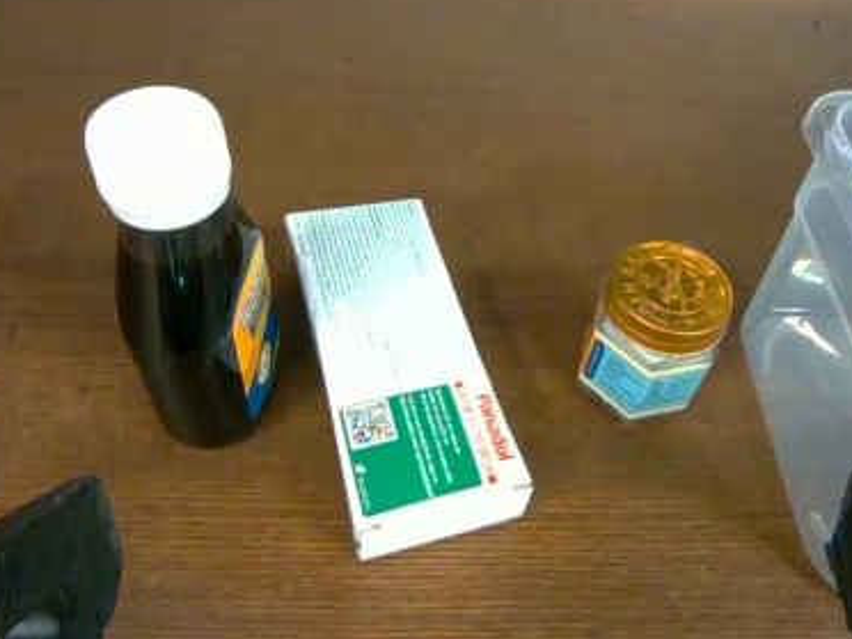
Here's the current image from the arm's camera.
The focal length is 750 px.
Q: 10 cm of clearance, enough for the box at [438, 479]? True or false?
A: true
